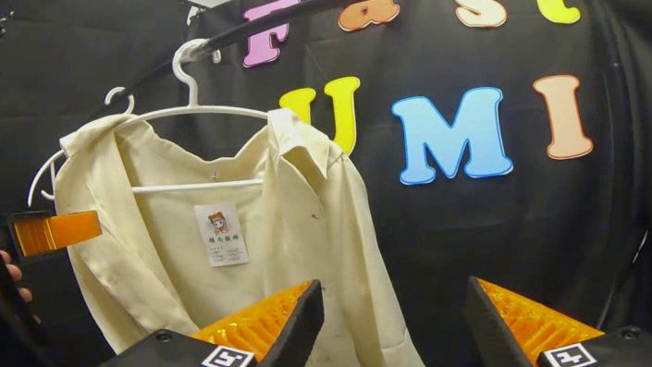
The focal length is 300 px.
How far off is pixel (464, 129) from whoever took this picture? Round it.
33 inches
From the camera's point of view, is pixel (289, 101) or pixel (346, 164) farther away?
pixel (289, 101)
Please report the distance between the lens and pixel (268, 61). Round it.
41 inches
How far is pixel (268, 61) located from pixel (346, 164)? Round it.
35 inches
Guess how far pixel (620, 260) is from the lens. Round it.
26 inches
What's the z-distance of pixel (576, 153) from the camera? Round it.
28 inches
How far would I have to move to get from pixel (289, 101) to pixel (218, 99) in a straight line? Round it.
14 inches
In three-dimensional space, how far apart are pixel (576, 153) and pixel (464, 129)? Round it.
17 inches
